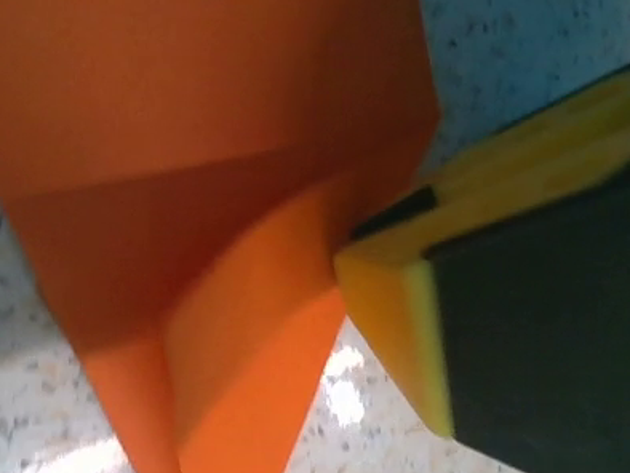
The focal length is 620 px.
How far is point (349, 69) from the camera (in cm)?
13.5
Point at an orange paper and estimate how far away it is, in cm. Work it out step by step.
Location: (186, 112)
Edge pixels: (25, 250), (425, 53)
Size in pixels = sqrt((425 - 25)**2 + (250 - 53)**2) = 446 px
Real size ~ 9.7 cm
Distance from the camera = focal length * real size / size in pixels = 620 * 9.7 / 446 = 13.5 cm
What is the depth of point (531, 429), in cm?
9.8
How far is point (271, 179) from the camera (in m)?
0.134
